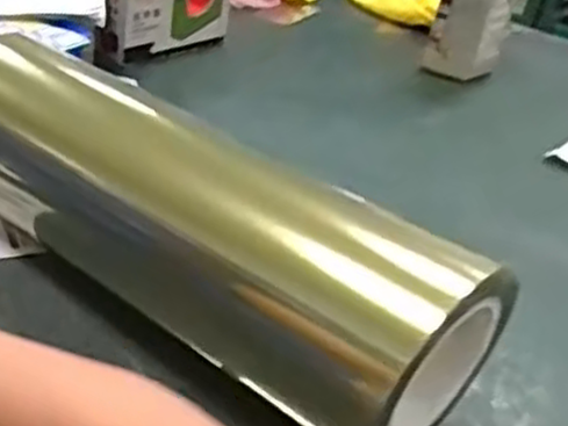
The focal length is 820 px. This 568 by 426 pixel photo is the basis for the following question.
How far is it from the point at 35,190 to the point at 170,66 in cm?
33.0

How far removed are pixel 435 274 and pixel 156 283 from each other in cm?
19.5

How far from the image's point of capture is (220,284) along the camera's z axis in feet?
1.574

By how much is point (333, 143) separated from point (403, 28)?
0.917ft

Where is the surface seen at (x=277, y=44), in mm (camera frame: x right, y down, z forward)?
(-16, -174, 920)

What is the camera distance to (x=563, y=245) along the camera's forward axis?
66.8 centimetres

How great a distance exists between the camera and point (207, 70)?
0.861m

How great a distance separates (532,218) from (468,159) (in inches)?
3.55

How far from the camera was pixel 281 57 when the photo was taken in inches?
35.13

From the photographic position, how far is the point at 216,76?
843mm

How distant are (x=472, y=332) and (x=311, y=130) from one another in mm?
371

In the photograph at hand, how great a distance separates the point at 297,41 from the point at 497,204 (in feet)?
1.021

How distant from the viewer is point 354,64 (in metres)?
0.896

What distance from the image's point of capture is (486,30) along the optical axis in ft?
2.876

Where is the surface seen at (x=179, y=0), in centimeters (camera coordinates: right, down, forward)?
(-10.9, -21.2, 85.7)

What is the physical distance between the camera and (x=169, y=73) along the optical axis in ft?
2.774

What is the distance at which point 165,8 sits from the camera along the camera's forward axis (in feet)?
2.779

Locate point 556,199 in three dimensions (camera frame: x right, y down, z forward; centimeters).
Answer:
(20.4, -0.6, 74.5)
